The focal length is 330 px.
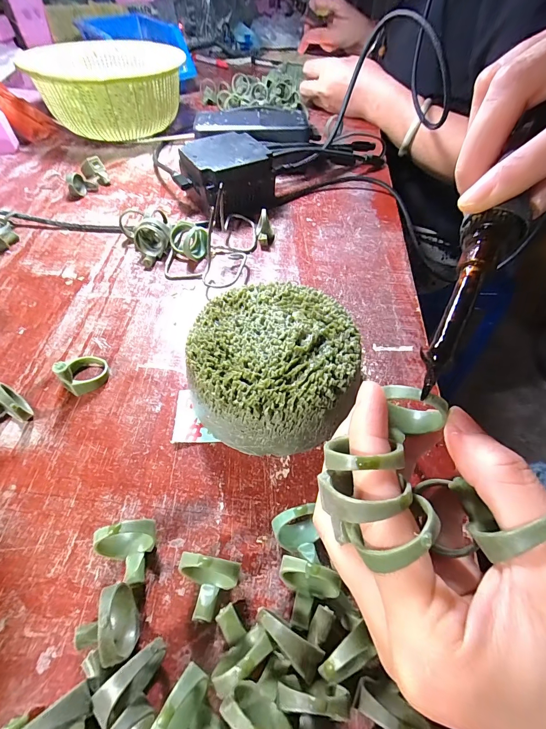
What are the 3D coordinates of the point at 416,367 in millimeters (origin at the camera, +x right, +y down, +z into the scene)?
(101, 2, 230)

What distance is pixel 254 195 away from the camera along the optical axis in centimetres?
34.1

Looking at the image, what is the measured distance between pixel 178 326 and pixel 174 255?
90 millimetres

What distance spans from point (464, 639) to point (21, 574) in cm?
18.7

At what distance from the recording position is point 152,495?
7.04 inches

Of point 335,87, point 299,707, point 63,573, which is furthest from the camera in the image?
point 335,87

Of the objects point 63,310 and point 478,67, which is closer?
point 63,310

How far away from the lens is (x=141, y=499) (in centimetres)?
17.8

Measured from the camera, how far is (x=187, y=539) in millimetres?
166

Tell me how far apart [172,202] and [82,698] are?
0.39 m

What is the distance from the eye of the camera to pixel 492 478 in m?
0.10

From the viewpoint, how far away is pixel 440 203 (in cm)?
56.6

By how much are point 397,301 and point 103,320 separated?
236 millimetres

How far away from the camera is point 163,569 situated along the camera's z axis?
15.8 centimetres

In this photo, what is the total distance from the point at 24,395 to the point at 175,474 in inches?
4.71

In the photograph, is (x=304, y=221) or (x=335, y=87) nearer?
(x=304, y=221)

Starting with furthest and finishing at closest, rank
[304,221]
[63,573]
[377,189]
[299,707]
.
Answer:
[377,189], [304,221], [63,573], [299,707]

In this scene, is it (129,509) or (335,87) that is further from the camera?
(335,87)

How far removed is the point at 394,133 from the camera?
485mm

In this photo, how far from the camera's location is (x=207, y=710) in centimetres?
12.6

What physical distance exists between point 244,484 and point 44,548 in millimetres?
103

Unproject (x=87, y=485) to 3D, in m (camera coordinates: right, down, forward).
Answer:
(-0.103, 0.067, 0.182)

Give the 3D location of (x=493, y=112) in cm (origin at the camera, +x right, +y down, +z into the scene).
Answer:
(8.6, -9.8, 12.8)
